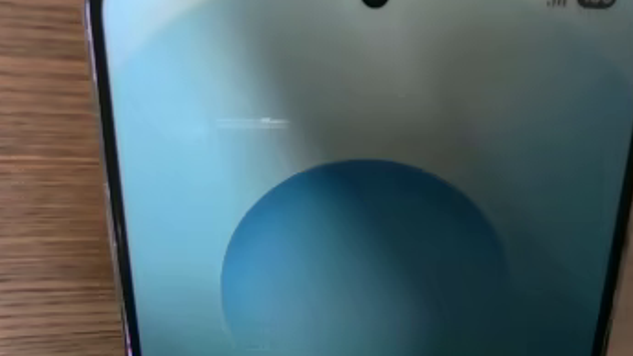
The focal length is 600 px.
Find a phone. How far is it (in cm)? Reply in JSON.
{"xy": [373, 98], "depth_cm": 7.2}
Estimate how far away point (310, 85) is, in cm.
7.1
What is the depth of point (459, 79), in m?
0.072
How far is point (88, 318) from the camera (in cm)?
11.3
